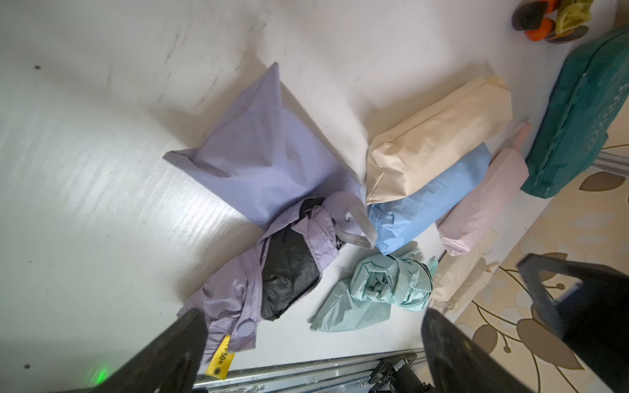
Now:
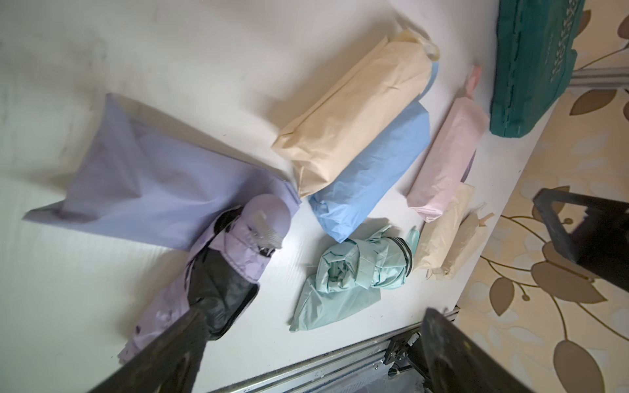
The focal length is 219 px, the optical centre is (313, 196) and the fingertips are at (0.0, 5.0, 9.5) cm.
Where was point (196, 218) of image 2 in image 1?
[285, 199]
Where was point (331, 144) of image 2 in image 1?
[423, 162]
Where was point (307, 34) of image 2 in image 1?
[416, 60]
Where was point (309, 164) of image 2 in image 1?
[400, 175]
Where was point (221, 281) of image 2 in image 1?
[296, 265]
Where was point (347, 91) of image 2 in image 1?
[444, 117]
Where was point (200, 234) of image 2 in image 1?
[279, 215]
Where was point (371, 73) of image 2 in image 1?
[466, 106]
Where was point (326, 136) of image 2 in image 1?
[421, 153]
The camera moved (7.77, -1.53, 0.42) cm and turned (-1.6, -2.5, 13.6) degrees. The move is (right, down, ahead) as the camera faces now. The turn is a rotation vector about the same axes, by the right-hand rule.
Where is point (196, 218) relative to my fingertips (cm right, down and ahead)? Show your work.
In image 1: (285, 199)
Lens distortion: small
Without the rotation = (285, 199) rotated by (1.6, 2.5, -13.6) degrees = (295, 198)
Shift in x = 295 - 196 = 99 px
Pixels from centre = 295 - 313 = -18 px
Depth = (focal length * move right - pixels from centre * move ahead) / shift = (219 * 7.77 - (-18) * 0.42) / 99 = (1701.63 - (-7.56)) / 99 = 1709.19 / 99 = 17.3 cm
Right of the camera = (x - centre x) * depth / focal length = (196 - 313) * 17.3 / 219 = -9.2 cm
Down from the camera = (y - centre y) * depth / focal length = (218 - 196) * 17.3 / 219 = 1.7 cm
From the fingertips = (right, down, depth) - fingertips = (-9.2, 1.7, 17.3) - (0.0, 5.0, 9.5) = (-9.2, -3.3, 7.8) cm
Between the fingers? no
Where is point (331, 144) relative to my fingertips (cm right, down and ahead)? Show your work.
In image 1: (423, 162)
Lens distortion: small
Without the rotation = (423, 162) rotated by (1.6, 2.5, -13.6) degrees = (424, 128)
Shift in x = 424 - 331 = 93 px
Pixels from centre = 424 - 313 = 111 px
Depth = (focal length * move right - pixels from centre * move ahead) / shift = (219 * 7.77 - 111 * 0.42) / 93 = (1701.63 - 46.62) / 93 = 1655.01 / 93 = 17.8 cm
Right of the camera: about 1.5 cm
Down from the camera: about -3.9 cm
From the fingertips = (right, down, depth) - fingertips = (1.5, -3.9, 17.8) - (0.0, 5.0, 9.5) = (1.5, -8.9, 8.3) cm
Between the fingers? no
